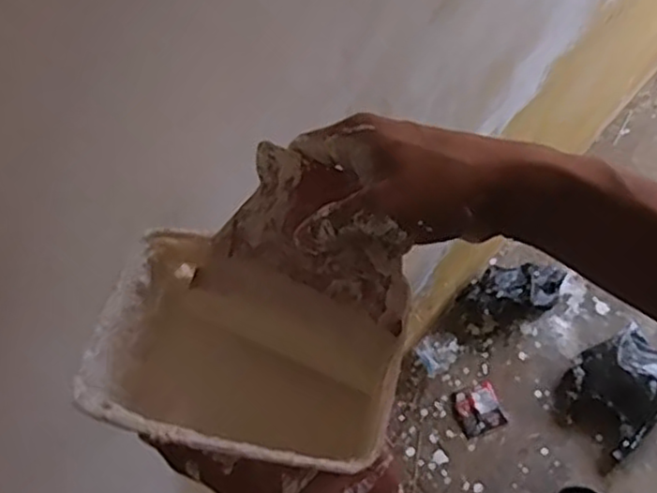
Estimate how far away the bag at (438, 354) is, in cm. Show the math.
Opposite edges: (418, 361), (457, 339)
True size ≈ 9.2 cm
Size in the image = √((457 - 418)² + (361 - 339)²) = 45 px
Focal length ≈ 700 px
Depth = focal length × true size / size in the image = 700 × 9.2 / 45 = 143.1 cm
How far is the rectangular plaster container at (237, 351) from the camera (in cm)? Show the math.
Opposite edges: (102, 313), (386, 426)
True size ≈ 17.7 cm
Size in the image = √((386 - 102)² + (426 - 313)²) = 306 px
Depth = focal length × true size / size in the image = 700 × 17.7 / 306 = 40.5 cm
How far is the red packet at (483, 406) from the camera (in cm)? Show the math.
Opposite edges: (464, 388), (484, 434)
True size ≈ 10.1 cm
Size in the image = √((484 - 464)² + (434 - 388)²) = 50 px
Depth = focal length × true size / size in the image = 700 × 10.1 / 50 = 141.4 cm
